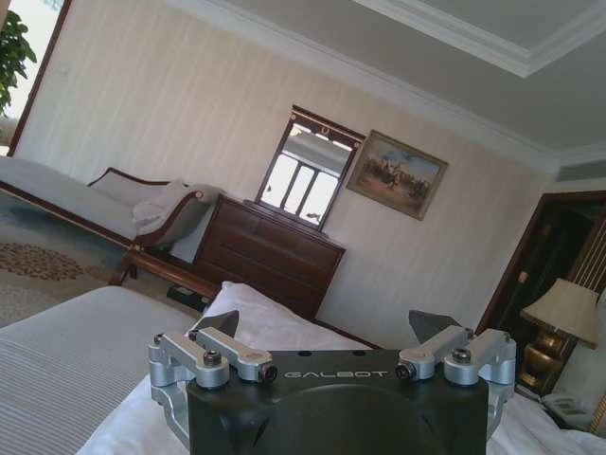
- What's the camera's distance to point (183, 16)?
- 3.4m.
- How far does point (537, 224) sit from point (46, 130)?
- 4.6m.
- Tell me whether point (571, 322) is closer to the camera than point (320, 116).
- Yes.
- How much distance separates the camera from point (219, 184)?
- 3.5m.
